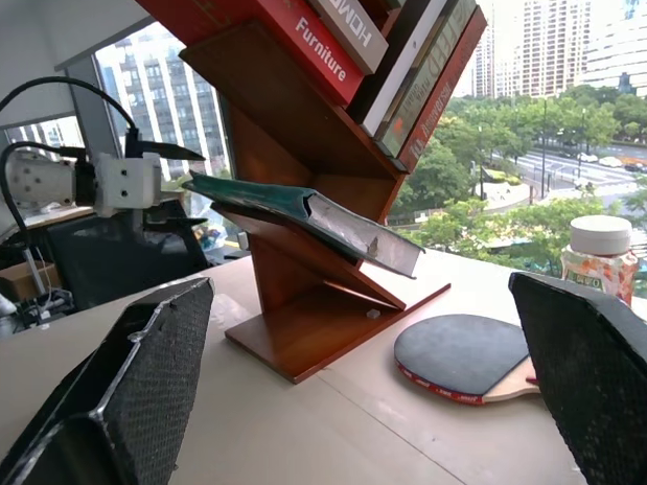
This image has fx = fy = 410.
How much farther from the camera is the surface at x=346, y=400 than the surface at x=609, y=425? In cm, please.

Something like 33.8 centimetres.

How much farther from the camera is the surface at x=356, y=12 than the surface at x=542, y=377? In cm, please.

Something like 28.4 centimetres.

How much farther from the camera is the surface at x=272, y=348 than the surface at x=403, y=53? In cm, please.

Something like 8.2 centimetres.

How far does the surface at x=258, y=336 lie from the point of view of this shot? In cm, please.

53.0 centimetres, roughly.

